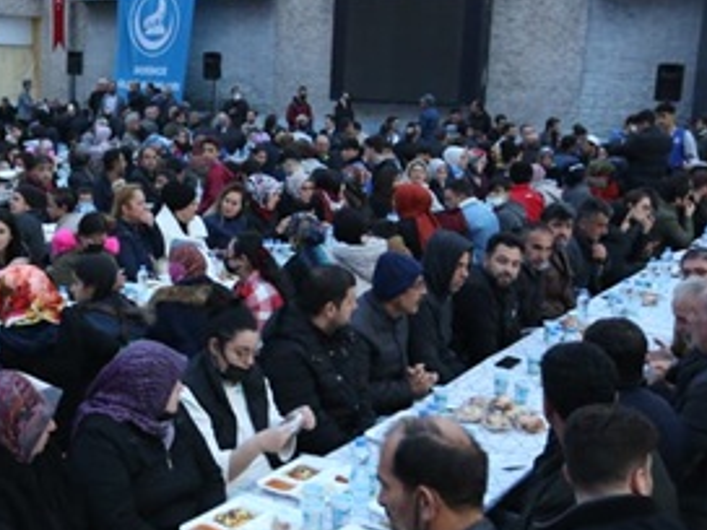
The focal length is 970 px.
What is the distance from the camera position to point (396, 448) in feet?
9.74

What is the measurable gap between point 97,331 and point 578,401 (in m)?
2.76

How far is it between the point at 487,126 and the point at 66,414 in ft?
53.7

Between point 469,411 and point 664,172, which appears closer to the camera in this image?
point 469,411

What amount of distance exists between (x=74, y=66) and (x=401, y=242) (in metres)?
22.8

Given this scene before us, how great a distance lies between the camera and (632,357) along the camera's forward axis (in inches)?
183

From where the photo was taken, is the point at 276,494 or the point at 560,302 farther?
the point at 560,302

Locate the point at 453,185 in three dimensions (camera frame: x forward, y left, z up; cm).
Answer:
(999, -91, 77)

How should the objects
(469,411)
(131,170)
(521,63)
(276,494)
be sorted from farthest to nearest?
1. (521,63)
2. (131,170)
3. (469,411)
4. (276,494)

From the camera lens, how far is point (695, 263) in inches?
296

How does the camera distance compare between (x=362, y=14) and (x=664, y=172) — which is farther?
(x=362, y=14)

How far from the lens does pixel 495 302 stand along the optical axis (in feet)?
25.0

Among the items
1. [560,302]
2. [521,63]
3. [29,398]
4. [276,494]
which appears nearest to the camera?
[29,398]

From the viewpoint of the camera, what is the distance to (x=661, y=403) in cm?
472

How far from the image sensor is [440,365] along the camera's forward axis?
274 inches

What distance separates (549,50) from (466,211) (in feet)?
46.8

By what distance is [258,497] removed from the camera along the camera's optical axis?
15.1 feet

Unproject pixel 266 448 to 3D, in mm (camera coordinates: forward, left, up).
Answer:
(4875, 446, -915)

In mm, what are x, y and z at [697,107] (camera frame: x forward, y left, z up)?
(21240, -6540, 3105)

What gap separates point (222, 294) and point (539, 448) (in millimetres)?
2038

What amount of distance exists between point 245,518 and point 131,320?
198cm

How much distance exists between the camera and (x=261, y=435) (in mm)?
4936

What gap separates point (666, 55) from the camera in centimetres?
2211
